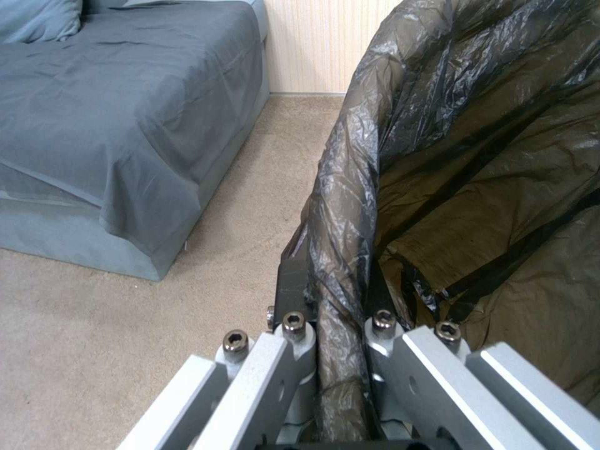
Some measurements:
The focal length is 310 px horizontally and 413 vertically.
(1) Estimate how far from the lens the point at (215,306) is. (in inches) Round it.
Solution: 26
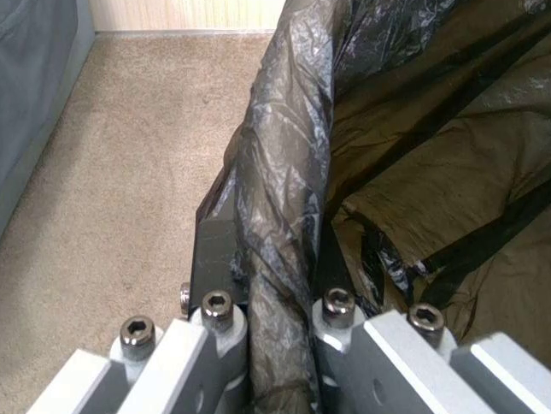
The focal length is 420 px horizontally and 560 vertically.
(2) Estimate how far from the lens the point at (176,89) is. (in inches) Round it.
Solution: 35
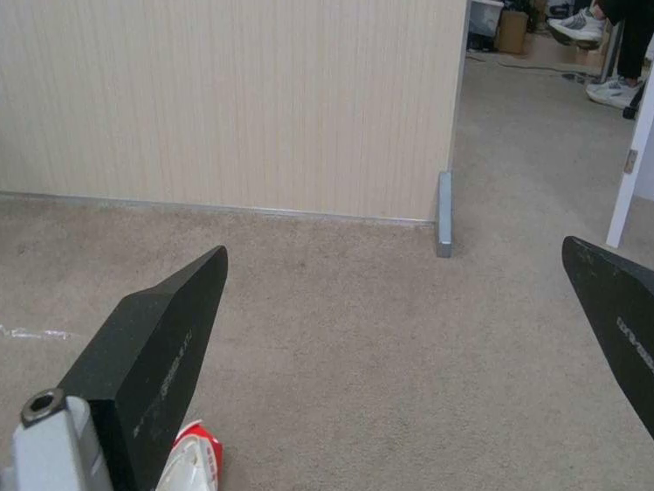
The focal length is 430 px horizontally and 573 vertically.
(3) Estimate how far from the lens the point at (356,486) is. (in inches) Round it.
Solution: 22
